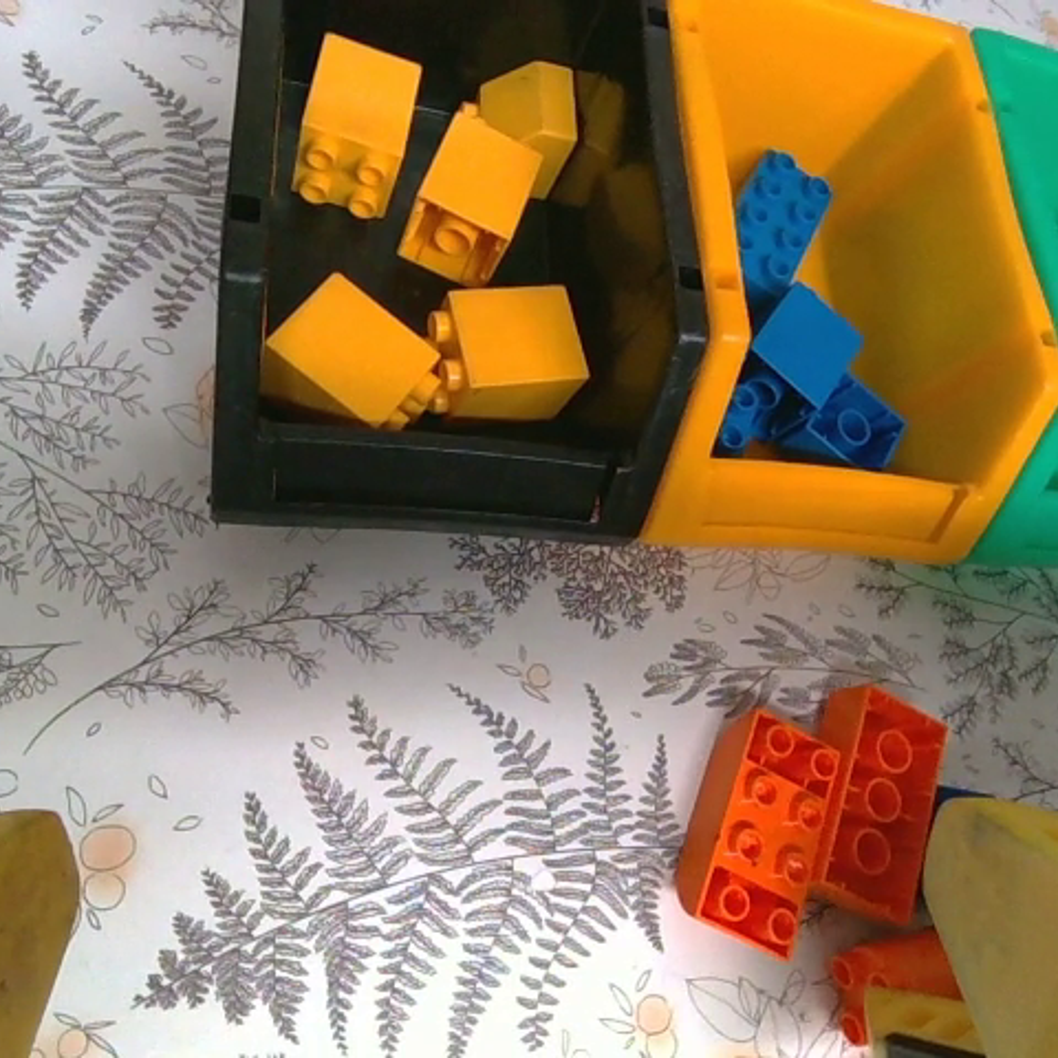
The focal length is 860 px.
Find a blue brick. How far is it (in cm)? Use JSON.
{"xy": [807, 342], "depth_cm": 28.6}
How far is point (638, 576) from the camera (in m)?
0.28
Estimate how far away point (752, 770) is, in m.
0.25
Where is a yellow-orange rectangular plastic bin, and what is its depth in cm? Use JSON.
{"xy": [865, 89], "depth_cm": 30.5}
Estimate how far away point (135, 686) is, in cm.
22.7
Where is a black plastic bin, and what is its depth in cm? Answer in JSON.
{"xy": [576, 474], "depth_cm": 23.6}
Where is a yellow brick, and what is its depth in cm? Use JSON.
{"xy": [360, 104], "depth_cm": 26.2}
